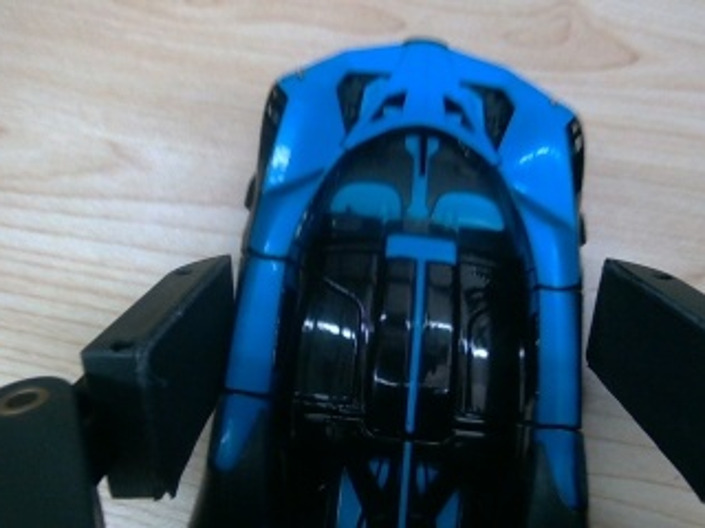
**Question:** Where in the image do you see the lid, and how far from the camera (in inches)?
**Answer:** no lid in view

